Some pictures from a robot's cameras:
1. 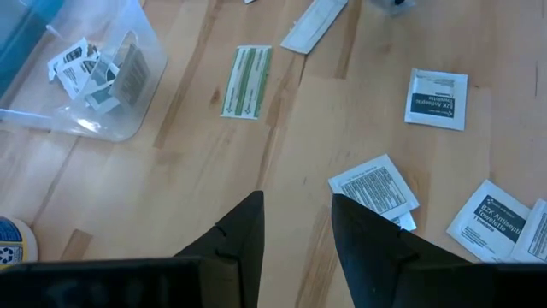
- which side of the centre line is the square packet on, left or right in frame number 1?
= right
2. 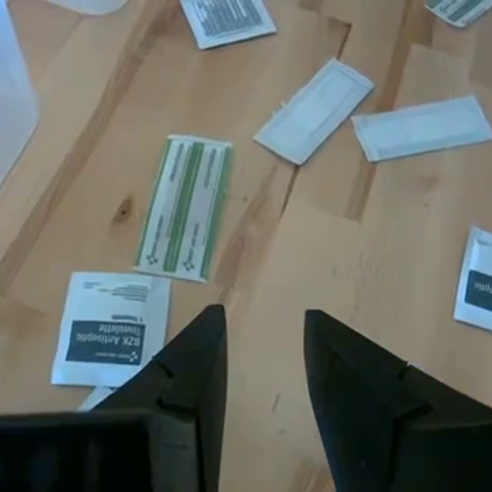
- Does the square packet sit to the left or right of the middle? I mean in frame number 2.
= left
